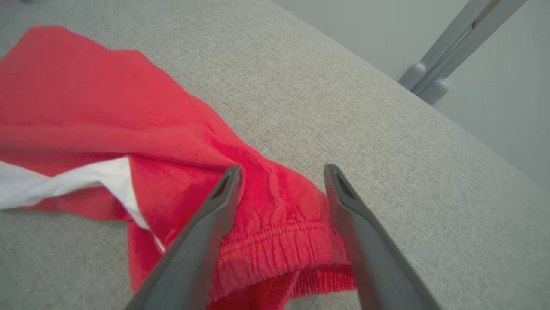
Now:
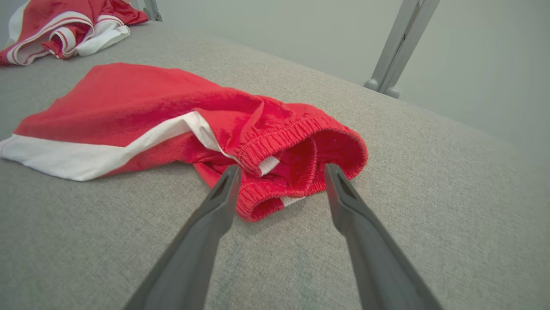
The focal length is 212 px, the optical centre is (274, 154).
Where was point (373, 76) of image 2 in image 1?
[422, 60]
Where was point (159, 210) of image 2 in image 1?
[77, 283]
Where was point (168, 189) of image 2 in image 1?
[94, 250]
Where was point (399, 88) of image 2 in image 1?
[450, 82]
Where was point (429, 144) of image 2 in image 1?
[472, 218]
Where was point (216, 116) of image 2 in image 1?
[149, 184]
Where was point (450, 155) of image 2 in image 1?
[494, 242]
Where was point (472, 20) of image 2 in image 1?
out of view
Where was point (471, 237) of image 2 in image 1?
out of view
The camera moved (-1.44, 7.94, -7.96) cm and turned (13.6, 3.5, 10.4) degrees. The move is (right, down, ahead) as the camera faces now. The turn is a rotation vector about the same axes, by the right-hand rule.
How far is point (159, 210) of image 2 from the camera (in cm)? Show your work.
Same point in image 1: (77, 283)
Lens distortion: too large to triangulate
Estimated depth: about 17.1 cm
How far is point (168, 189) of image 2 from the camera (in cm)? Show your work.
Same point in image 1: (94, 250)
Lens distortion: too large to triangulate
Estimated depth: about 18.3 cm
